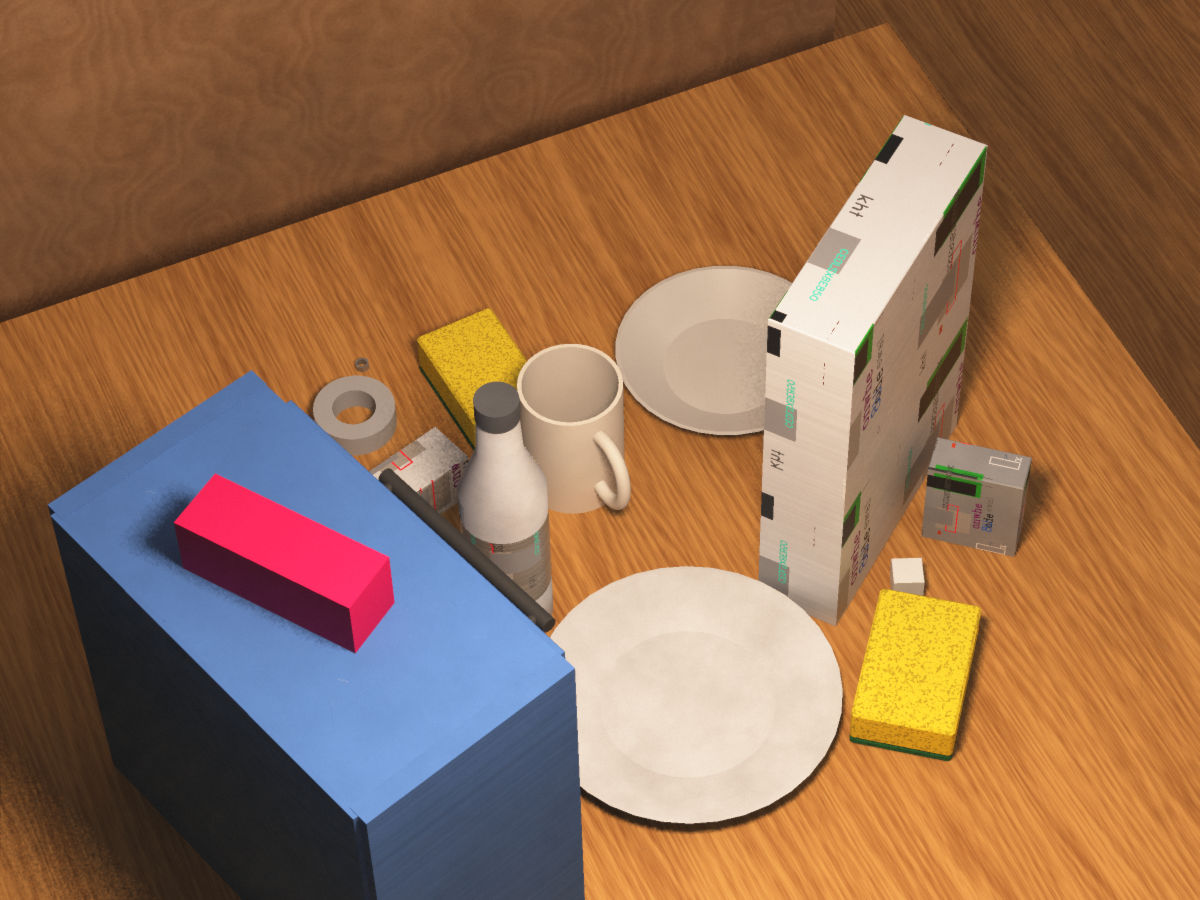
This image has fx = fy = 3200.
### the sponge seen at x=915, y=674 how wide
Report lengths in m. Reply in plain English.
The estimated width of the sponge seen at x=915, y=674 is 0.07 meters.

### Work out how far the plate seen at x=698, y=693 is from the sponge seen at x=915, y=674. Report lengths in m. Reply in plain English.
Going straight from the plate seen at x=698, y=693 to the sponge seen at x=915, y=674 covers 0.15 meters.

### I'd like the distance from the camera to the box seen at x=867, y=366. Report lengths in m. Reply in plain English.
The range from the camera to the box seen at x=867, y=366 is 2.03 meters.

